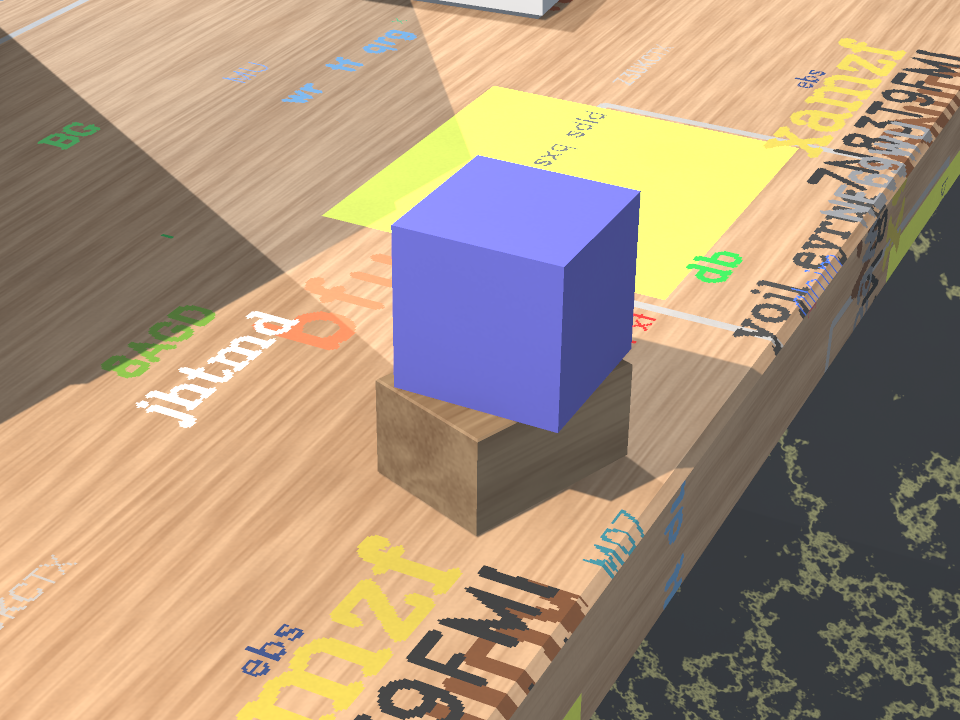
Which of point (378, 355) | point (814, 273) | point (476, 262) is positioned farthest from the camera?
point (814, 273)

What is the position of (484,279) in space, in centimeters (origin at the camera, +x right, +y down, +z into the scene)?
(0.1, -1.3, 30.4)

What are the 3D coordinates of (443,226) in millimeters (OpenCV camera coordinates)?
(-6, -22, 307)

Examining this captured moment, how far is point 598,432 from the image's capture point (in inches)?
13.11

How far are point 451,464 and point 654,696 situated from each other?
25.34 inches

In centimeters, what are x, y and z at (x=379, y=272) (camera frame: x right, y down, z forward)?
(-2.2, -1.9, 40.3)

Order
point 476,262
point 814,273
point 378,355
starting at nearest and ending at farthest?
point 476,262 < point 378,355 < point 814,273

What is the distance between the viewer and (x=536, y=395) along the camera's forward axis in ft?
1.017

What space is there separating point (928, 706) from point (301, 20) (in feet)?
1.608

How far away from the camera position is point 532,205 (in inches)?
12.38

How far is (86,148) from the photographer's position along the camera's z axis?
0.458 metres

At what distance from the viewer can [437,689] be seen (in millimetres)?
286

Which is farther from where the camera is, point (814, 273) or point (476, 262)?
point (814, 273)

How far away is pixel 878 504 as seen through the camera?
0.820 metres

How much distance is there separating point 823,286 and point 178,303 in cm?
14.0

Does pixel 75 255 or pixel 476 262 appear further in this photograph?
pixel 75 255

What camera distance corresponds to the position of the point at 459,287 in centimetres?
30.7

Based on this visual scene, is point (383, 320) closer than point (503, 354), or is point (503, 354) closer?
point (503, 354)

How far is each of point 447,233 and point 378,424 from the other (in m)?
0.043

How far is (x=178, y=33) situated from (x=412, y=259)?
0.795 feet

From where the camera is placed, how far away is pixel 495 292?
0.304 meters

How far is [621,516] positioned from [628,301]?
0.125 feet

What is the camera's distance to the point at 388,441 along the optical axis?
33.0 centimetres
